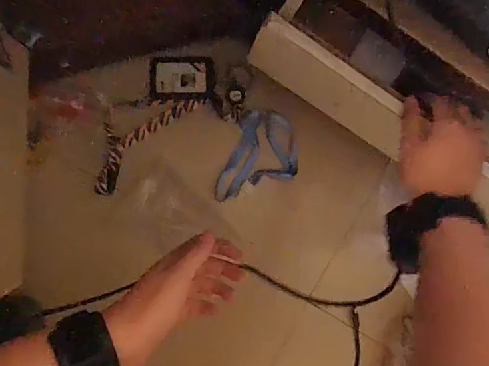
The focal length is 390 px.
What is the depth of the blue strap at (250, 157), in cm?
65.1
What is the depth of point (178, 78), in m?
0.63
